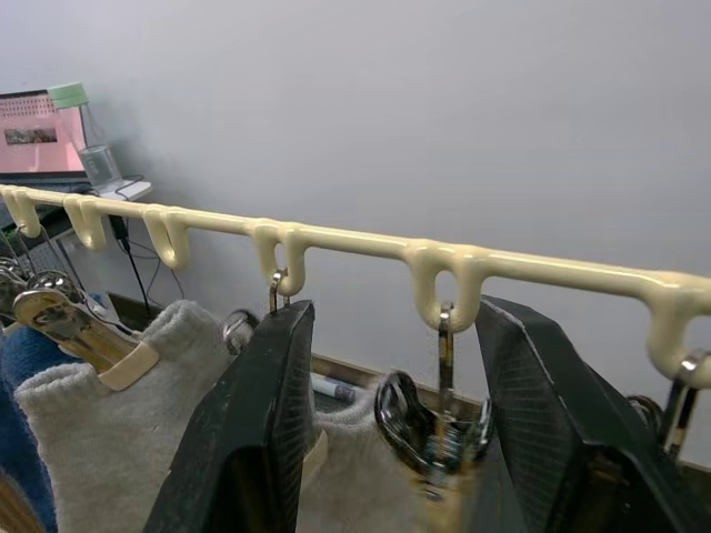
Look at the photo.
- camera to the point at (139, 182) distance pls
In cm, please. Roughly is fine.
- About 101 cm.
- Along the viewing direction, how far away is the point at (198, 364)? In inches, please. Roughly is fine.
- Close to 6 in.
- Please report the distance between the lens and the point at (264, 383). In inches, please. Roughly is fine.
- 3 in.
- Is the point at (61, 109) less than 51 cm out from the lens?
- no
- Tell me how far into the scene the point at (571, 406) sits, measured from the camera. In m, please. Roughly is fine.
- Estimated at 0.06 m.
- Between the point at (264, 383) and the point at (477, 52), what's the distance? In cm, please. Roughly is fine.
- Close to 71 cm.
